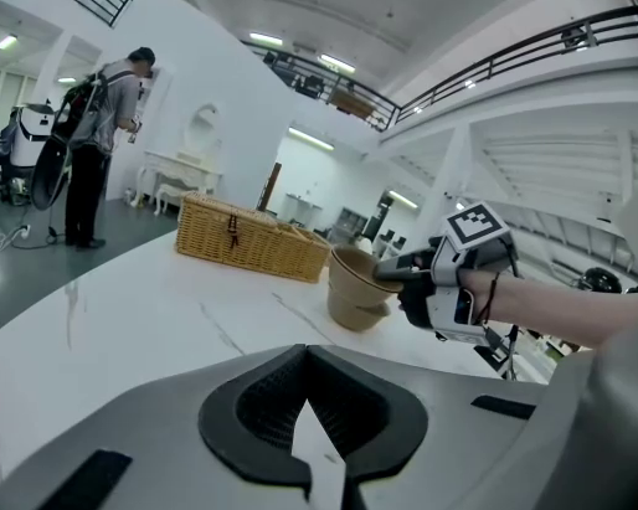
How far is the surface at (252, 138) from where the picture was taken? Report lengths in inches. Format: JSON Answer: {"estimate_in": 84.0}
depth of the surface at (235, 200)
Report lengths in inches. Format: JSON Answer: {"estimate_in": 92.6}
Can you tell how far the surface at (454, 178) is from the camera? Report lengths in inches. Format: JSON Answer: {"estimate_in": 65.2}
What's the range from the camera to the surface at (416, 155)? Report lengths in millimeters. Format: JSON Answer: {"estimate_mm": 3370}
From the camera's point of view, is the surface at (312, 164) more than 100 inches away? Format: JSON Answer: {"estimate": true}
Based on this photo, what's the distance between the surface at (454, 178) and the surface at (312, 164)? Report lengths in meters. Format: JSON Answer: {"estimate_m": 3.898}
